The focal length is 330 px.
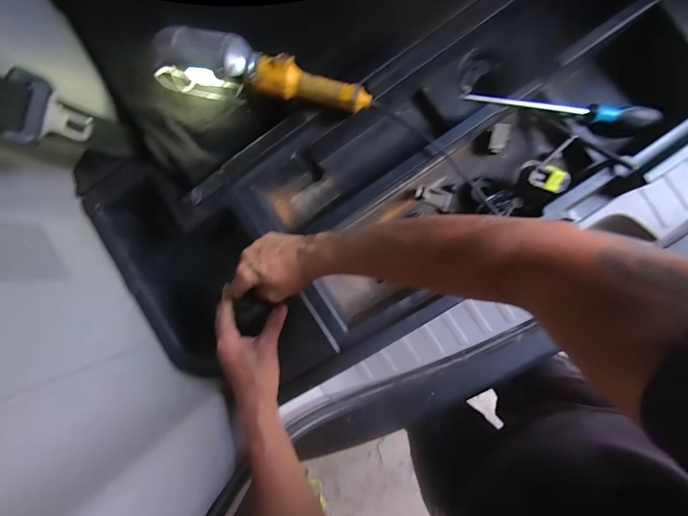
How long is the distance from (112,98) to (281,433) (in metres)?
0.571

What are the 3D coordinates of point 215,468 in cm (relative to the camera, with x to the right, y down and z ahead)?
(-14.6, 23.9, 37.3)

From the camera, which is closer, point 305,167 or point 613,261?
point 613,261

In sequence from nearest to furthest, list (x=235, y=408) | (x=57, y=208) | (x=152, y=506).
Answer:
(x=152, y=506) → (x=235, y=408) → (x=57, y=208)

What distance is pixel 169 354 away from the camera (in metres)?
0.514

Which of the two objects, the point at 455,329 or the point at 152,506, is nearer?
the point at 152,506

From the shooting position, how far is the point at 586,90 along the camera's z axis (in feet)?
1.721

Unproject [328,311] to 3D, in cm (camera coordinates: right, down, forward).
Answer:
(-2.4, 8.2, 50.0)

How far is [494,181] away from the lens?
1.693ft

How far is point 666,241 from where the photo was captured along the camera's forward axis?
507mm

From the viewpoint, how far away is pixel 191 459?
0.361 meters

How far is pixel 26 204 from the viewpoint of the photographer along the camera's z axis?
1.454 ft

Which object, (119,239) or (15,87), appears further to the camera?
(119,239)

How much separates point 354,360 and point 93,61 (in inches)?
24.88

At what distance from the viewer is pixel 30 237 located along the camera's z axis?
0.424m

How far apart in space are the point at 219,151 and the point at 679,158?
636 millimetres

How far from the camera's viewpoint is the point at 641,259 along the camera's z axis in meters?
0.187

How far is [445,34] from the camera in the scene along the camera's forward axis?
510 mm

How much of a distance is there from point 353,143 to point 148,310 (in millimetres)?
423

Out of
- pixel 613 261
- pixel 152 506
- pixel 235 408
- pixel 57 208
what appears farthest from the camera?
pixel 57 208

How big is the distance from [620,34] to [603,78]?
57mm

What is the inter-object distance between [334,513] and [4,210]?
143.2 centimetres

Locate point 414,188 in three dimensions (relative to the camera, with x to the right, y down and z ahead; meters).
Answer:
(0.115, -0.114, 0.538)
